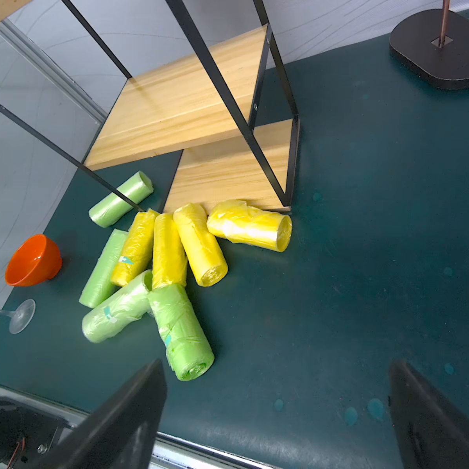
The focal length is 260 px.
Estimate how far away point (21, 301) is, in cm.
60.3
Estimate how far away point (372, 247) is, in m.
0.36
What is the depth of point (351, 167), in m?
0.43
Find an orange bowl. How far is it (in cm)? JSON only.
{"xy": [35, 264], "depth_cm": 60.5}
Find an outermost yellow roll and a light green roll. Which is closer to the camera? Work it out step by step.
Outermost yellow roll: at (244, 223), depth: about 40.7 cm
Light green roll: at (189, 349), depth: about 34.9 cm
Compare the depths: 34.9 < 40.7
Answer: light green roll
